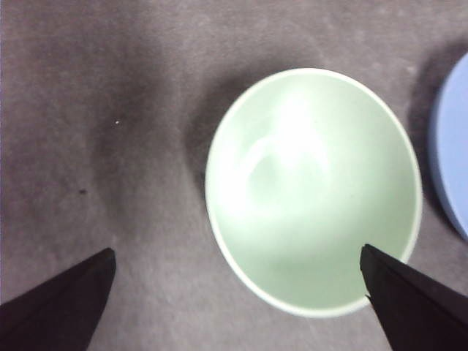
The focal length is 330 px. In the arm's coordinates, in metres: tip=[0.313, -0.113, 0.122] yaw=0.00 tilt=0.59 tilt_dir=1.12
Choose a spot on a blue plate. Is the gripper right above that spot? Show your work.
Blue plate: pixel (449, 122)
Where the gripper would land: (198, 246)
Error right in the image ≈ 0.211 m
Error up in the image ≈ 0.100 m
Image right, in the arm's axes = (cos(yaw), sin(yaw)) = (cos(0.00), sin(0.00)) = (1.000, 0.000)
Image up, in the arm's axes = (-sin(yaw), cos(yaw)) = (0.000, 1.000)
Move = error right × image right + error up × image up = 0.211 × (1.000, 0.000) + 0.100 × (0.000, 1.000) = (0.211, 0.100) m
Goal = tip + move = (0.313, -0.113) + (0.211, 0.100) = (0.524, -0.013) m
Length of the move = √(0.211² + 0.100²) = 0.233 m
Lined up (within 0.02 m)? 0.233 ≥ 0.02, so no
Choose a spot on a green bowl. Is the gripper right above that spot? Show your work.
Green bowl: pixel (314, 178)
Where the gripper would land: (198, 246)
Error right in the image ≈ 0.082 m
Error up in the image ≈ 0.047 m
Image right, in the arm's axes = (cos(yaw), sin(yaw)) = (cos(0.00), sin(0.00)) = (1.000, 0.000)
Image up, in the arm's axes = (-sin(yaw), cos(yaw)) = (0.000, 1.000)
Move = error right × image right + error up × image up = 0.082 × (1.000, 0.000) + 0.047 × (0.000, 1.000) = (0.082, 0.047) m
Goal = tip + move = (0.313, -0.113) + (0.082, 0.047) = (0.395, -0.066) m
Length of the move = √(0.082² + 0.047²) = 0.095 m
Lined up (within 0.02 m)? 0.095 ≥ 0.02, so no
